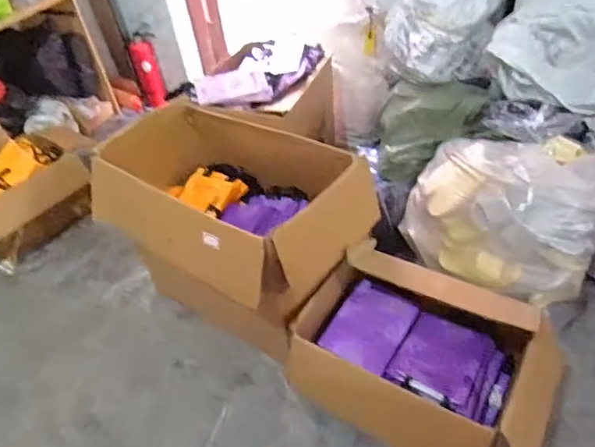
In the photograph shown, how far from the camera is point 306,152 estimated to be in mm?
1776

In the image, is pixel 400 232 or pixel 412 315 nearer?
pixel 412 315

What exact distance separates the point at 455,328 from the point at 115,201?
1034 mm

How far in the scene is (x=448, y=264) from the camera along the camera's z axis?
1.426 meters

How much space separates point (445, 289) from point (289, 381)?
527mm

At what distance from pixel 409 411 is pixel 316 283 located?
0.427 meters

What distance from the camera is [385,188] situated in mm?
1593

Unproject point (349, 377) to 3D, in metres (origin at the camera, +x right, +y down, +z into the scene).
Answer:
(0.151, 0.440, 1.340)

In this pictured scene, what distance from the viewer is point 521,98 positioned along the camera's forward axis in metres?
1.428

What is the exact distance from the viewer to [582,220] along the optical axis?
47.66 inches

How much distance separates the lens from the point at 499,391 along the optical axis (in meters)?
1.241

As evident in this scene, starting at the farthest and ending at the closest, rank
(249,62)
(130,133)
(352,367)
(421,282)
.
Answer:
(249,62), (130,133), (352,367), (421,282)

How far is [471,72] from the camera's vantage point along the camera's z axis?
1.623 meters

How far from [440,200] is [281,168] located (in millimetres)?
617

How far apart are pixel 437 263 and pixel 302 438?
657 millimetres

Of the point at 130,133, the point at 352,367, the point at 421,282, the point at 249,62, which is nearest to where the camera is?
the point at 421,282

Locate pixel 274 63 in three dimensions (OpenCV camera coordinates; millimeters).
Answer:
(-83, -589, 1764)

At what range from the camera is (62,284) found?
179.9 centimetres

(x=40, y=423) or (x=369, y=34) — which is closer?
(x=40, y=423)

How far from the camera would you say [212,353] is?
143.3 centimetres

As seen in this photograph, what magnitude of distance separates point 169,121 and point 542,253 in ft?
4.046

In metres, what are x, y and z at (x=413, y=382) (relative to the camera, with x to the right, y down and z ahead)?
(0.299, 0.407, 1.198)

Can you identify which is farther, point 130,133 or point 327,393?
point 130,133
